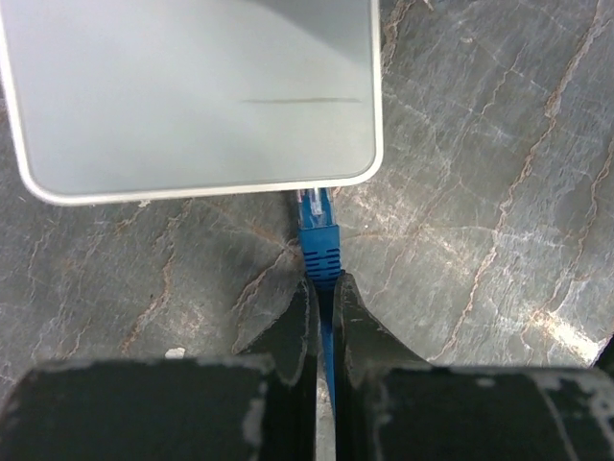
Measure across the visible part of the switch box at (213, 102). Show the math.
True size ≈ 10.5 cm
Edges: (7, 102), (380, 102)
Size in pixels = 380 - 7 = 373 px
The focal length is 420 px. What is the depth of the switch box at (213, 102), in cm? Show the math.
Distance = focal length · true size / size in pixels = 420 · 10.5 / 373 = 11.8 cm
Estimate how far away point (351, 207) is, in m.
0.15
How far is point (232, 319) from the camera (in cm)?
15.0
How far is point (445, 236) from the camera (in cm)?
16.1
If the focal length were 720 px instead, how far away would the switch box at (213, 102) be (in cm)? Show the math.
Distance = focal length · true size / size in pixels = 720 · 10.5 / 373 = 20.3 cm
